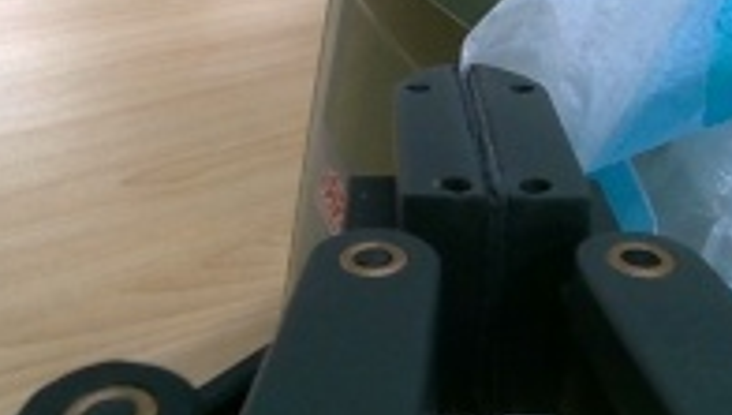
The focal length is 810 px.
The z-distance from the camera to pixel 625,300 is 70 mm.
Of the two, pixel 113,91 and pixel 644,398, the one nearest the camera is pixel 644,398.
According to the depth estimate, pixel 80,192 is 342 mm from the camera.
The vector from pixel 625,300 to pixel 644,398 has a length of 10 mm.
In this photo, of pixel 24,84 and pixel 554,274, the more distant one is pixel 24,84.
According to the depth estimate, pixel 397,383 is 61 mm from the camera.
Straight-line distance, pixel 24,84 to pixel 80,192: 77 mm.
